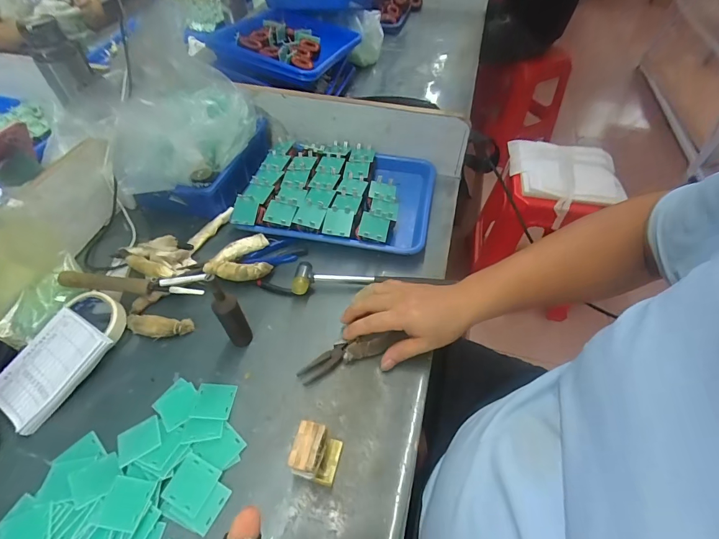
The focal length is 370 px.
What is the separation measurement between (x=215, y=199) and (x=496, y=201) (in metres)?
1.15

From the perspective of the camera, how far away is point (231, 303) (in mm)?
447

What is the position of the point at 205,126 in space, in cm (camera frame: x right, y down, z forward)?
(-23.9, -22.3, 57.7)

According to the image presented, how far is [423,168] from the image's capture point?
2.427 feet

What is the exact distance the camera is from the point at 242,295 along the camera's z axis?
0.56 meters

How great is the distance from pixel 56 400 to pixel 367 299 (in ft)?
1.32

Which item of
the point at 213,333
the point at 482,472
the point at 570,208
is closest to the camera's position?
the point at 482,472

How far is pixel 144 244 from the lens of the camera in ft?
1.95

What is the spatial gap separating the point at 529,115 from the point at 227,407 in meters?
2.18

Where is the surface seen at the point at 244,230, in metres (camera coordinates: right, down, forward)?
(-0.190, -0.065, 0.615)

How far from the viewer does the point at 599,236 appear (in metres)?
0.42

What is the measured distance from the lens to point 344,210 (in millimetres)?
601

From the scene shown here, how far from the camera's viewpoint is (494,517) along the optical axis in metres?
0.28

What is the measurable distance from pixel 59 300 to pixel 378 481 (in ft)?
1.67

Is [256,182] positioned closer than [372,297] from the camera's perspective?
No

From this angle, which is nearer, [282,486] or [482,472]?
[482,472]

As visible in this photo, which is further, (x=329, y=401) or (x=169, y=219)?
(x=169, y=219)

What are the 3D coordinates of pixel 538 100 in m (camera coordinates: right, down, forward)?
(0.974, -0.923, 2.021)

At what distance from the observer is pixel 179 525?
38.2 centimetres

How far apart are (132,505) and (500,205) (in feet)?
4.75

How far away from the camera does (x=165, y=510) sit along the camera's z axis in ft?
1.27

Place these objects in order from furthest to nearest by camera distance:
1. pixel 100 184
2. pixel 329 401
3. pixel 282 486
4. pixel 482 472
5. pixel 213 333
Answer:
pixel 100 184, pixel 213 333, pixel 329 401, pixel 282 486, pixel 482 472

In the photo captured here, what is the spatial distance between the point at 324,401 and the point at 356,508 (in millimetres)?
120
